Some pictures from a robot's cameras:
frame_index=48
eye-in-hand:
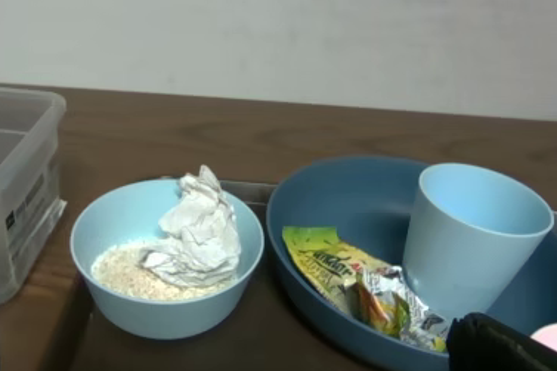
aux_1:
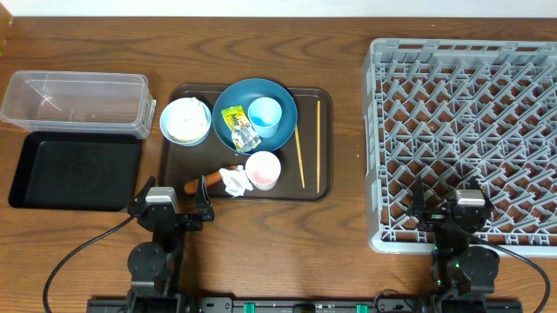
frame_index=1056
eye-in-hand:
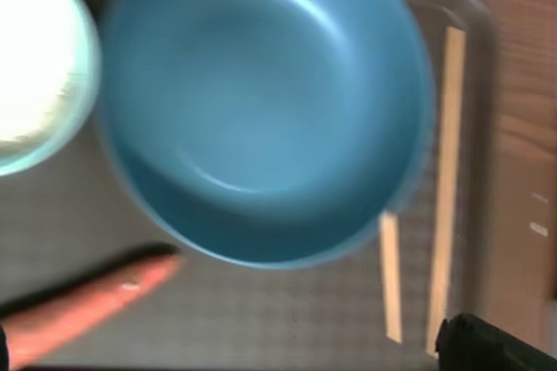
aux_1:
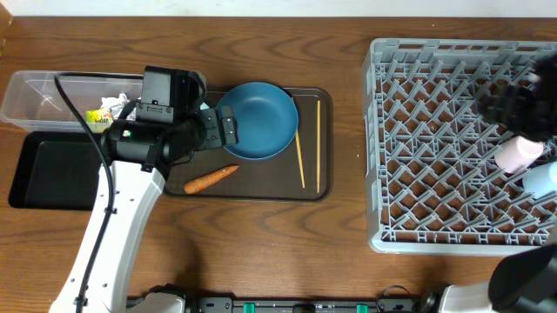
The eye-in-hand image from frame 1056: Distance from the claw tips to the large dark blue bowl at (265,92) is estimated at 0.242 metres.
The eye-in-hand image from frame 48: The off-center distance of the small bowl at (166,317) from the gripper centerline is 0.029 metres left.
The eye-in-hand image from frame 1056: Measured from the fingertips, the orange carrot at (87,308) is 0.190 metres away.
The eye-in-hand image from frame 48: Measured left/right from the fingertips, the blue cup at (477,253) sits 0.141 metres right.
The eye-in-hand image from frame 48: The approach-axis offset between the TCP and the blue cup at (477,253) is 0.144 metres.
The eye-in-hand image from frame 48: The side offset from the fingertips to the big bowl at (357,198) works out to 0.112 metres right.
